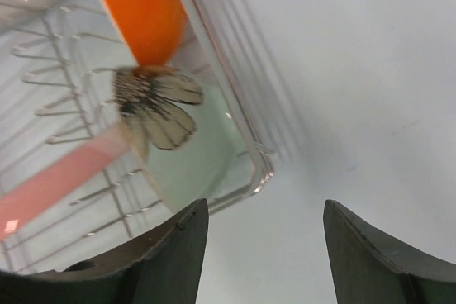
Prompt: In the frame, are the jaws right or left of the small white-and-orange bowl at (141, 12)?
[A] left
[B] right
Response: [B]

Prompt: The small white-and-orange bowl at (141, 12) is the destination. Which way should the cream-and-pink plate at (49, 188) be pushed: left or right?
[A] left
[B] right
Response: [B]

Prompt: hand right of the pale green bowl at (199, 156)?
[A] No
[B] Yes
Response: [B]

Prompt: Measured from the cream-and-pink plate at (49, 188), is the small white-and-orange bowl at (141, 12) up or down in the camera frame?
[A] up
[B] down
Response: [A]

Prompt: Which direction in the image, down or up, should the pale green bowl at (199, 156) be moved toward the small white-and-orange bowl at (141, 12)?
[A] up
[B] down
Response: [A]

